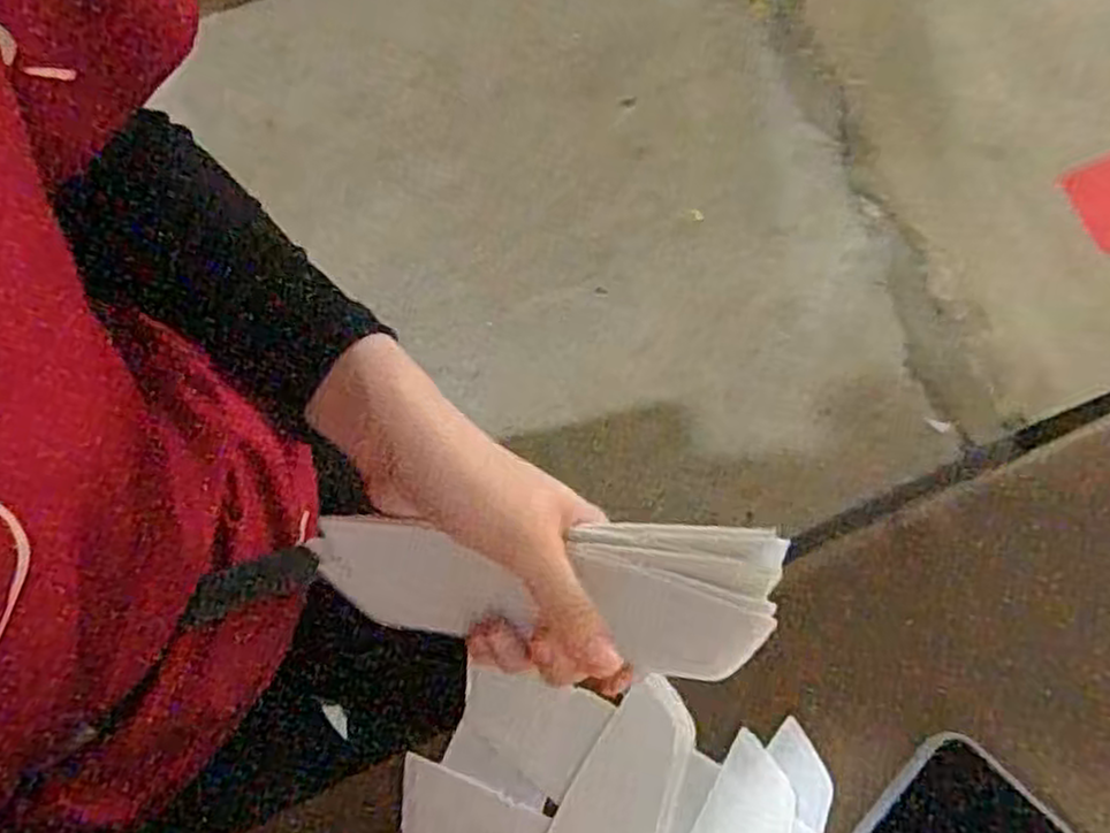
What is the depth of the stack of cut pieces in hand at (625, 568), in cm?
33.3
